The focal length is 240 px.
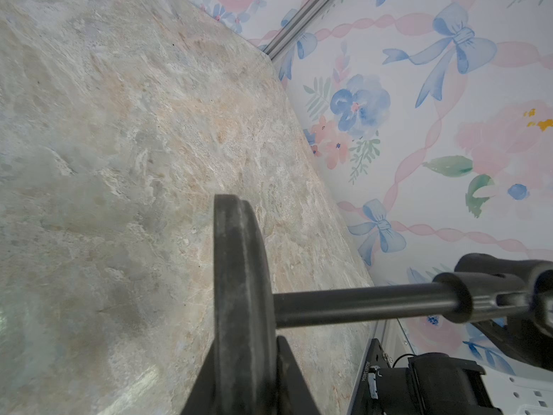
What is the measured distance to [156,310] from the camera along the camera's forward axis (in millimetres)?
195

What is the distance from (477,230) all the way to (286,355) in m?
0.66

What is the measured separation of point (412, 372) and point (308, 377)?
7.10 inches

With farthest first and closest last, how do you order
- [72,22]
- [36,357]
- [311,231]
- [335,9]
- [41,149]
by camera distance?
[335,9]
[311,231]
[72,22]
[41,149]
[36,357]

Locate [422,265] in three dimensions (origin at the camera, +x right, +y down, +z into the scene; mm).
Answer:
(361, 137, 639)

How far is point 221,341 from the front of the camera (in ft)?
0.22

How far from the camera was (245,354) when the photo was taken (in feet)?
0.21

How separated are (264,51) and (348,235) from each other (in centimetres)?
55.7

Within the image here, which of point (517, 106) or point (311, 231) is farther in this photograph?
point (517, 106)

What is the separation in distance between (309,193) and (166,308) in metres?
0.40

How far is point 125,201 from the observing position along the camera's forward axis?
208mm

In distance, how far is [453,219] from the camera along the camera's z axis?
1.958ft

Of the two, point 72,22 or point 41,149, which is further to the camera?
point 72,22

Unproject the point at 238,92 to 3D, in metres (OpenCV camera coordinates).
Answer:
(-0.078, -0.213, 0.471)

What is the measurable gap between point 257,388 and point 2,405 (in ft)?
0.53

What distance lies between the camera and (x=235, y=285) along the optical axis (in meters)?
0.07

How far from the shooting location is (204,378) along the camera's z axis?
6.8 cm

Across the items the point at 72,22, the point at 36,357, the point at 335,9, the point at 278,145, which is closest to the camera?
the point at 36,357

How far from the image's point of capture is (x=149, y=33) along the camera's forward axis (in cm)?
32.5

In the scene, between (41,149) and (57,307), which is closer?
(57,307)

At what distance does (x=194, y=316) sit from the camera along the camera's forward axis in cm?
22.1

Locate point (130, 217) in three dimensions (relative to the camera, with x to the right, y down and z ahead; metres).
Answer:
(-0.136, 0.009, 0.206)

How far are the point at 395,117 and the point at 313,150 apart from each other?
21.4 cm
